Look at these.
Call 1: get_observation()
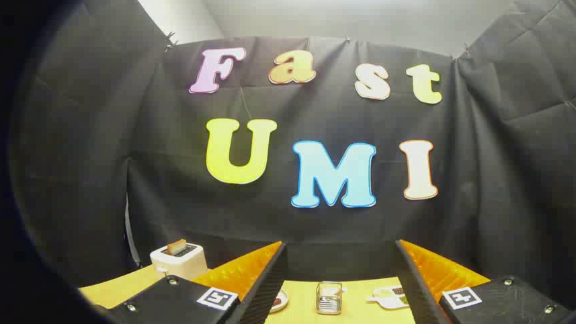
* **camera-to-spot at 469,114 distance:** 77.2 cm
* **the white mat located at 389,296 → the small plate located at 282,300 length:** 34.3 cm
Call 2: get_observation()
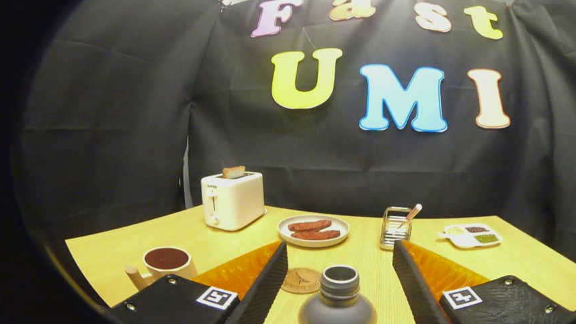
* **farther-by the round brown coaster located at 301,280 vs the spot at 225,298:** 29.7 cm
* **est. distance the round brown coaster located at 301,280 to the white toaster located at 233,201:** 33.8 cm
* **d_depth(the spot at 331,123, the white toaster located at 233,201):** 19.5 cm
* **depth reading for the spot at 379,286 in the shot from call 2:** 32.4 cm
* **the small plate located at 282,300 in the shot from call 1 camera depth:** 58.0 cm
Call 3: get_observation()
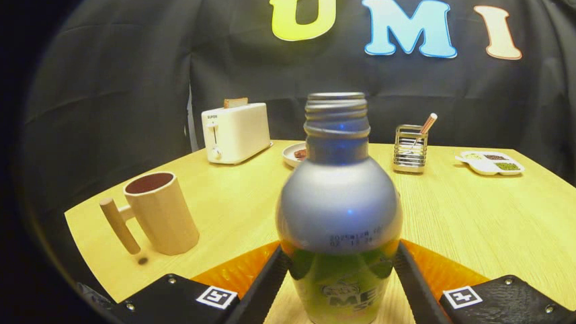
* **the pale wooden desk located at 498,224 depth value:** 19.8 cm
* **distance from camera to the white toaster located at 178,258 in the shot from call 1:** 57.6 cm
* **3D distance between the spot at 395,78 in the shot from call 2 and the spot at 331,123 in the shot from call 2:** 32.5 cm
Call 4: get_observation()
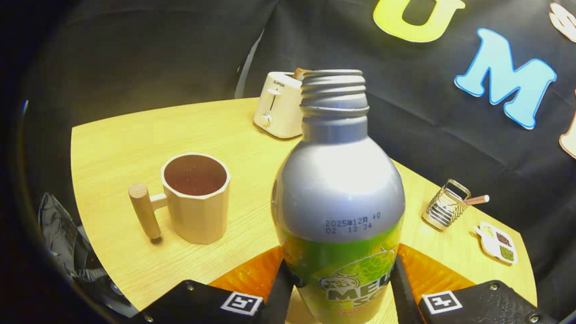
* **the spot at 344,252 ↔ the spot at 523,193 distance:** 82.4 cm
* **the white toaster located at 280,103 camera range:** 58.2 cm
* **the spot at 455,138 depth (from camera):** 55.5 cm
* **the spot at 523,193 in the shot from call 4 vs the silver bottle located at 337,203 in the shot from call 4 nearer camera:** The silver bottle located at 337,203 in the shot from call 4
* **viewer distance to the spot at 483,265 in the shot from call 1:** 51.2 cm
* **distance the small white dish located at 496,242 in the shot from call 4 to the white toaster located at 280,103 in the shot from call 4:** 72.2 cm
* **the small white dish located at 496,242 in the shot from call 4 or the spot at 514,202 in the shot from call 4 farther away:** The spot at 514,202 in the shot from call 4
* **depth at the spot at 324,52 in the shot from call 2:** 83.4 cm
